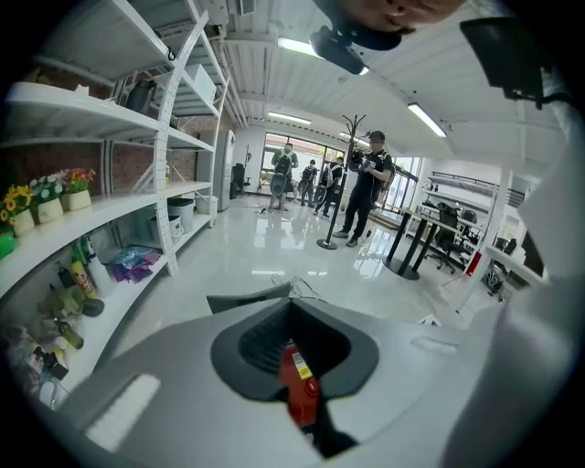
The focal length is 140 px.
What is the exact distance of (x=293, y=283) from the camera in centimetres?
101.3

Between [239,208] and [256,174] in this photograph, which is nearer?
[239,208]

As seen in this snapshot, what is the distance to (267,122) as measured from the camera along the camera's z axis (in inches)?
156.58

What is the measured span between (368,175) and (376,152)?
1.074 feet

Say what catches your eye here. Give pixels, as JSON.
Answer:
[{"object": "red vacuum cleaner", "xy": [298, 384]}]

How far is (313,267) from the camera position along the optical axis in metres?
1.270

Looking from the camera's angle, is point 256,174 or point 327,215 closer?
point 327,215

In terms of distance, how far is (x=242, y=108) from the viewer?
3028 mm

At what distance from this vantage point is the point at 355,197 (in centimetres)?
191.0

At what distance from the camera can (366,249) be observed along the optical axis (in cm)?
192.1

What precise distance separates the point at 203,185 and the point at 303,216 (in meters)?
2.271

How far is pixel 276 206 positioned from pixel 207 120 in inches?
98.48

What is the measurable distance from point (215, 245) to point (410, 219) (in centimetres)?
488.2

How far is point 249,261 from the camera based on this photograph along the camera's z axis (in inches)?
46.43

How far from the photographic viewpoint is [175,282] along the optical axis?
0.754m

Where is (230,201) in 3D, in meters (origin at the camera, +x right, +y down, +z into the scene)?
(-1.559, -0.847, 3.408)

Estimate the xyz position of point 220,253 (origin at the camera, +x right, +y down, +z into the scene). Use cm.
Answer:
(-64.8, 18.6, 120.2)

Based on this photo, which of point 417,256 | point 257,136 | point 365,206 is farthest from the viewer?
point 257,136
